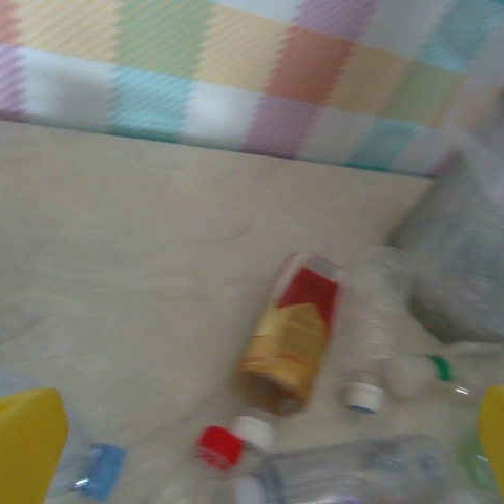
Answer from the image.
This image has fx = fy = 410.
What's the z-distance of the white cap at (256, 433) from the camera? Use a full sentence.
Answer: In camera coordinates, the white cap at (256, 433) has a depth of 299 mm.
wondering how long the white cap at (256, 433) is
Use a full sentence.
Answer: Taking its longest dimension, the white cap at (256, 433) measures about 31 mm.
